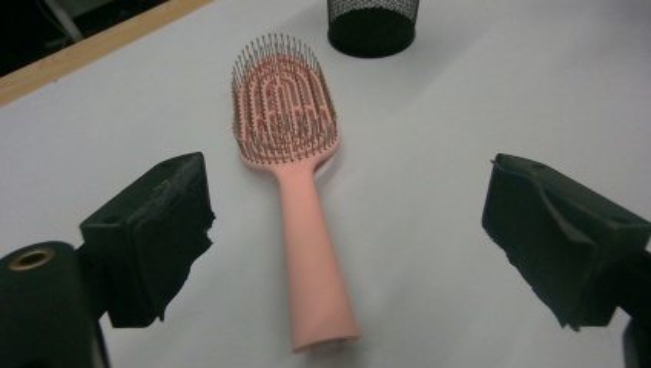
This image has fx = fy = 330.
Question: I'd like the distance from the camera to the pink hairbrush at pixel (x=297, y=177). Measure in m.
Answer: around 0.200 m

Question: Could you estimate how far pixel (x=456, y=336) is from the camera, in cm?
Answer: around 15.9 cm

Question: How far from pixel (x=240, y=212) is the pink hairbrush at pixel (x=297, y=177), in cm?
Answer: around 4.5 cm

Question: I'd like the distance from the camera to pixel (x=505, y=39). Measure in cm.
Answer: around 30.3 cm

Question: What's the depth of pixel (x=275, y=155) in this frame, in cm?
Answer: around 21.5 cm

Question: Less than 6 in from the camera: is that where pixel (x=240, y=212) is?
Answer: no

